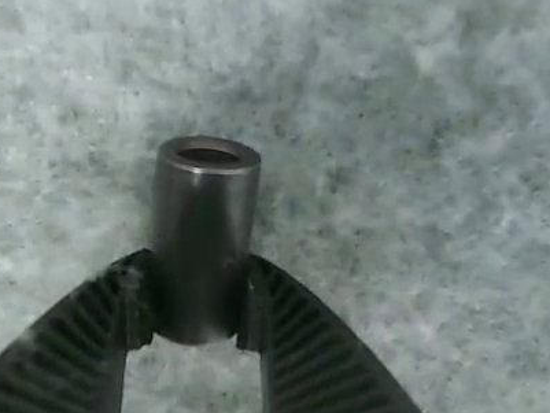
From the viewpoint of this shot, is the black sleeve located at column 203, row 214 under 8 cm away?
No
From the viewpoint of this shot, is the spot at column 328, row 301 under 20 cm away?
Yes
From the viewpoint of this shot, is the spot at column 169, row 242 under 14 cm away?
Yes
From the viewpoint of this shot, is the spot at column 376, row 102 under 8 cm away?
No
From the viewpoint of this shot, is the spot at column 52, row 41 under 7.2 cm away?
No
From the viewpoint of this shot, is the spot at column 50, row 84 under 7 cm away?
No
